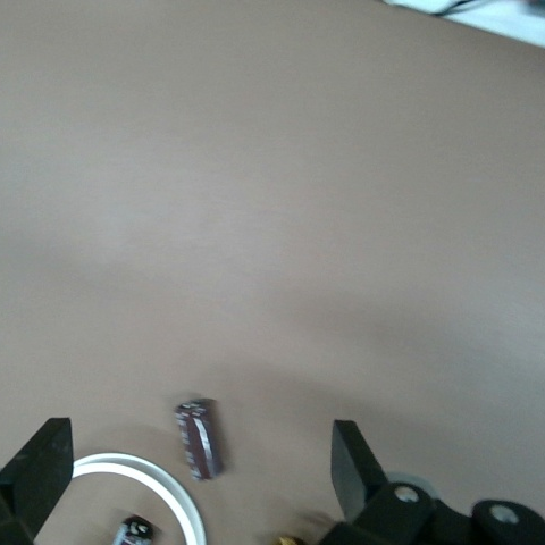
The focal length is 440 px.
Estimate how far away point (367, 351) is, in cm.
36.8
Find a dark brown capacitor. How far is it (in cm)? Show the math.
Position in the image: (199, 437)
Endpoints: (192, 399), (205, 479)
Apparent span = √((205 − 192)² + (479 − 399)²) = 81 px
Physical span ≈ 6.6 cm
Distance = focal length × physical span ÷ apparent span = 440 × 6.6 ÷ 81 = 35.9 cm
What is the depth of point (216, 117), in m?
0.382
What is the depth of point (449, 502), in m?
0.361
